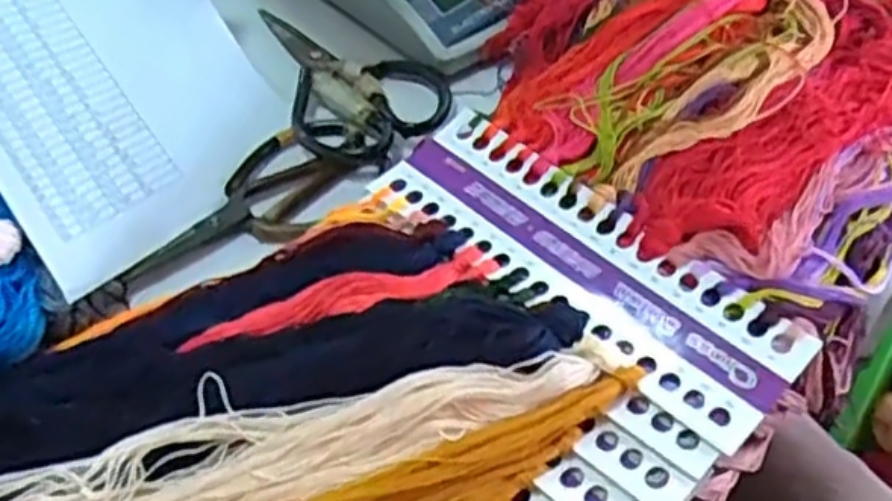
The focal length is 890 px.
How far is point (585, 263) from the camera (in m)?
0.474
